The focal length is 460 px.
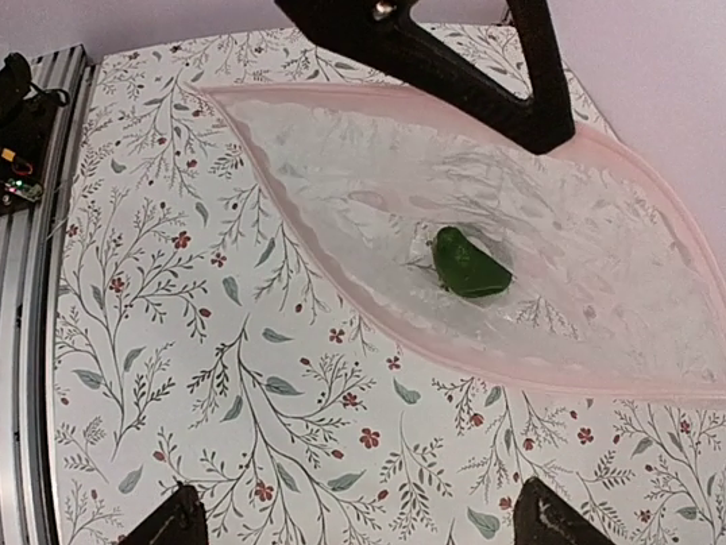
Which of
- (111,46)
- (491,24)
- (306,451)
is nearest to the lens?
(306,451)

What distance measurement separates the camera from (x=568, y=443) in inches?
14.52

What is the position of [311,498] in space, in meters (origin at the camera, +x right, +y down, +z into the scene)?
(-0.040, 0.178, 0.331)

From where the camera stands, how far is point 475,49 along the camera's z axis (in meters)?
0.621

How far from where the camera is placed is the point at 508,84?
588 millimetres

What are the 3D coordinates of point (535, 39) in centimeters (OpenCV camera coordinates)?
(4.5, -6.1, 10.4)

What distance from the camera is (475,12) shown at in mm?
706

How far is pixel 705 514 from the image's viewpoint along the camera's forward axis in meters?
0.338

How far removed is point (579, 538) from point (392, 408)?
315mm

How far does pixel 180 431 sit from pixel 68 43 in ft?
2.037

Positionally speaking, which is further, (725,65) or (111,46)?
(111,46)

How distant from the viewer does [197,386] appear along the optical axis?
1.187 ft

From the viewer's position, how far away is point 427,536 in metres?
0.324

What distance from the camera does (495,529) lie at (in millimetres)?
330

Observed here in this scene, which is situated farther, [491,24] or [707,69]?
[491,24]

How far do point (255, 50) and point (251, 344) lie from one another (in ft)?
1.363

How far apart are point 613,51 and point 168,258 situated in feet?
2.068

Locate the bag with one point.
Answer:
[325, 181]
